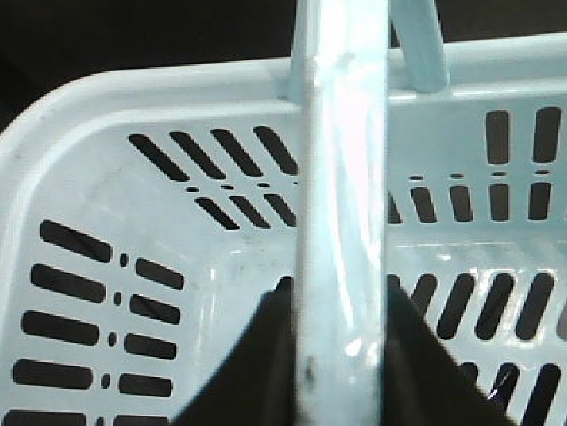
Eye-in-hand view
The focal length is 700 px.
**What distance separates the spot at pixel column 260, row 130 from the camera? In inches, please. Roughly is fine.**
11 inches

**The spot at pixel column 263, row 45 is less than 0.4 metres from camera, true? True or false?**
false

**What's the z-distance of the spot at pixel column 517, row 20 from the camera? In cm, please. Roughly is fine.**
54 centimetres

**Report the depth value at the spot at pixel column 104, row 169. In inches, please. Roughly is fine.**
11 inches

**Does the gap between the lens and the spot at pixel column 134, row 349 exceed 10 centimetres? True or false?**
true

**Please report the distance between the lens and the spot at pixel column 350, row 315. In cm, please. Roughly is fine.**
10 centimetres

